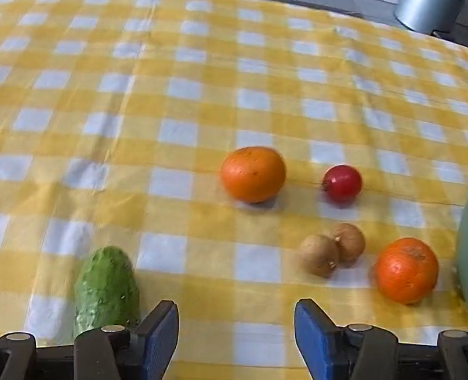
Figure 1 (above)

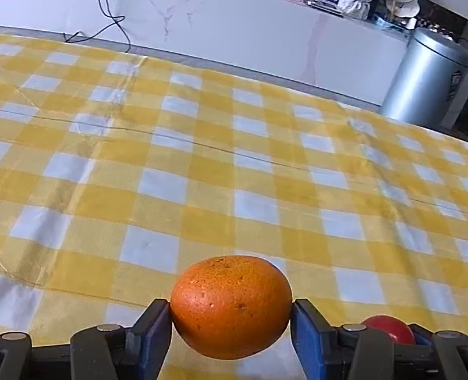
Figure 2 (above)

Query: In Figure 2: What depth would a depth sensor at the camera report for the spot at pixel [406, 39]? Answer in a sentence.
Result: The image puts the spot at pixel [406, 39] at a depth of 160.0 cm.
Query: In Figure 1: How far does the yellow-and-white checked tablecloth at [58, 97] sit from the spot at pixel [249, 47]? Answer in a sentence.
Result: The distance of the spot at pixel [249, 47] from the yellow-and-white checked tablecloth at [58, 97] is about 20.6 cm.
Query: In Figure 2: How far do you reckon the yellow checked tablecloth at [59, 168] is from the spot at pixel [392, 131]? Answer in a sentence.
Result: The estimated distance from the spot at pixel [392, 131] to the yellow checked tablecloth at [59, 168] is 35.3 cm.
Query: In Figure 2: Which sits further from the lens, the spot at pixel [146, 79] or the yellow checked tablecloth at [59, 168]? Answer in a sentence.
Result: Of the yellow checked tablecloth at [59, 168] and the spot at pixel [146, 79], the more distant from the viewpoint is the spot at pixel [146, 79].
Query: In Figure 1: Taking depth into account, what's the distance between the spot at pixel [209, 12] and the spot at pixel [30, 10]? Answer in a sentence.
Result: Taking depth into account, the spot at pixel [209, 12] and the spot at pixel [30, 10] are 21.7 cm apart.
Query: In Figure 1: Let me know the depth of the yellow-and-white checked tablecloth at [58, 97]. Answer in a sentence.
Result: The estimated depth of the yellow-and-white checked tablecloth at [58, 97] from the camera is 35.6 cm.
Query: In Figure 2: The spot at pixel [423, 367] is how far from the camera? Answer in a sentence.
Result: From where the picture was taken, the spot at pixel [423, 367] is about 8.9 cm away.
